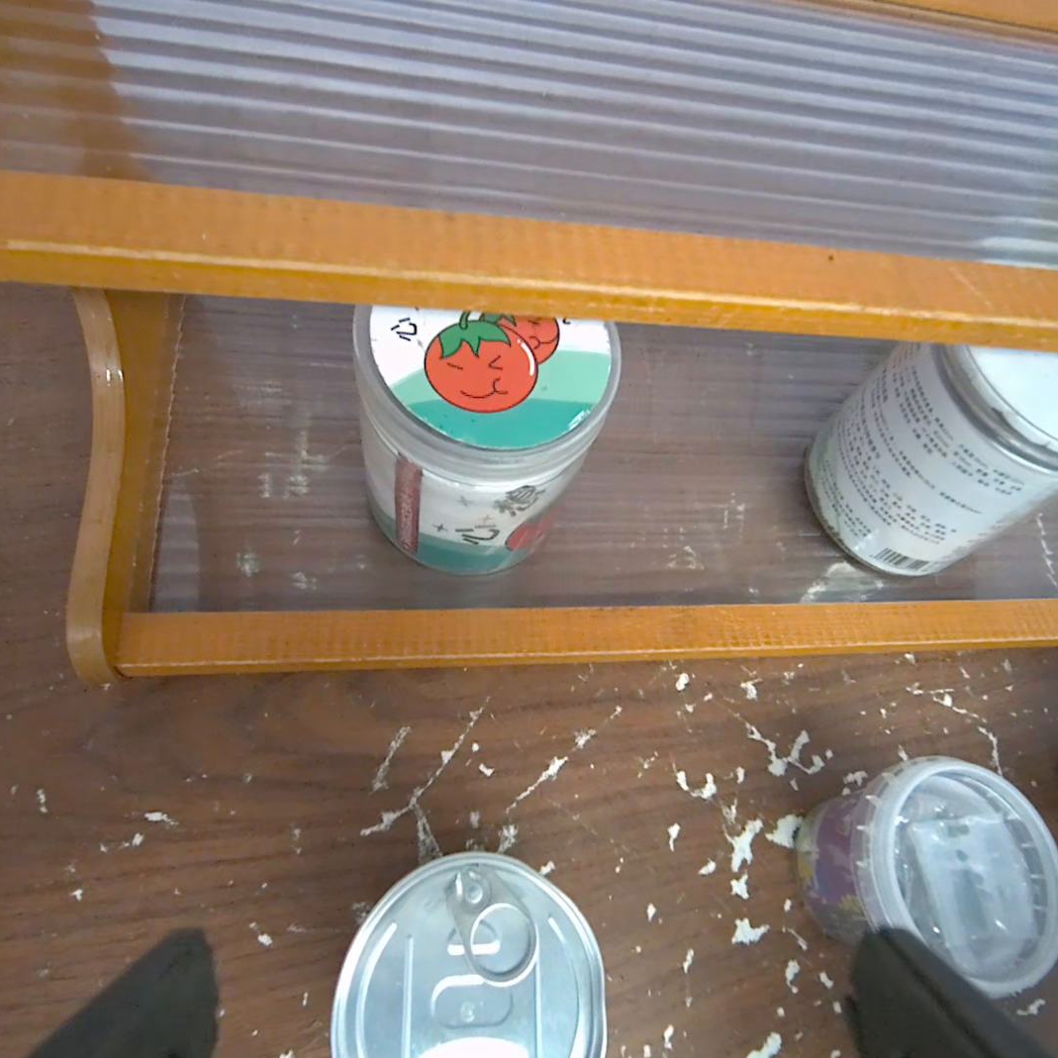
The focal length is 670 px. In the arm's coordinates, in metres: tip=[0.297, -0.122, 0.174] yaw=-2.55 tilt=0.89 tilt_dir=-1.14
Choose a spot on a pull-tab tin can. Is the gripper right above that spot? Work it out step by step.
Pull-tab tin can: pixel (469, 996)
Going straight down, the gripper lands at: (457, 929)
Error right in the picture ≈ 0.004 m
Error up in the picture ≈ -0.016 m
Picture right, in the arm's axes = (cos(yaw), sin(yaw)) = (cos(-2.55), sin(-2.55)) = (-0.830, -0.558)
Picture up, in the arm's axes = (-sin(yaw), cos(yaw)) = (0.558, -0.830)
Move = error right · picture right + error up · picture up = 0.004 · (-0.830, -0.558) + (-0.016) · (0.558, -0.830) = (-0.012, 0.011) m
Goal = tip + move = (0.297, -0.122) + (-0.012, 0.011) = (0.285, -0.111) m
Distance to move = √((-0.012)² + 0.011²) = 0.016 m
Lined up (within 0.02 m)? 0.016 < 0.02, so yes
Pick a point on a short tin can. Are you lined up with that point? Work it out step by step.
Short tin can: pixel (964, 434)
Going straight down, the gripper lands at: (457, 929)
Error right in the picture ≈ 0.169 m
Error up in the picture ≈ 0.146 m
Picture right, in the arm's axes = (cos(yaw), sin(yaw)) = (cos(-2.55), sin(-2.55)) = (-0.830, -0.558)
Picture up, in the arm's axes = (-sin(yaw), cos(yaw)) = (0.558, -0.830)
Move = error right · picture right + error up · picture up = 0.169 · (-0.830, -0.558) + 0.146 · (0.558, -0.830) = (-0.059, -0.215) m
Goal = tip + move = (0.297, -0.122) + (-0.059, -0.215) = (0.238, -0.337) m
Distance to move = √((-0.059)² + (-0.215)²) = 0.223 m
Lined up (within 0.02 m)? 0.223 ≥ 0.02, so no
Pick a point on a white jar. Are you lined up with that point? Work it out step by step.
White jar: pixel (489, 393)
Going straight down, the gripper lands at: (457, 929)
Error right in the picture ≈ 0.000 m
Error up in the picture ≈ 0.137 m
Picture right, in the arm's axes = (cos(yaw), sin(yaw)) = (cos(-2.55), sin(-2.55)) = (-0.830, -0.558)
Picture up, in the arm's axes = (-sin(yaw), cos(yaw)) = (0.558, -0.830)
Move = error right · picture right + error up · picture up = 0.000 · (-0.830, -0.558) + 0.137 · (0.558, -0.830) = (0.076, -0.114) m
Goal = tip + move = (0.297, -0.122) + (0.076, -0.114) = (0.373, -0.236) m
Distance to move = √(0.076² + (-0.114)²) = 0.137 m
Lined up (within 0.02 m)? 0.137 ≥ 0.02, so no
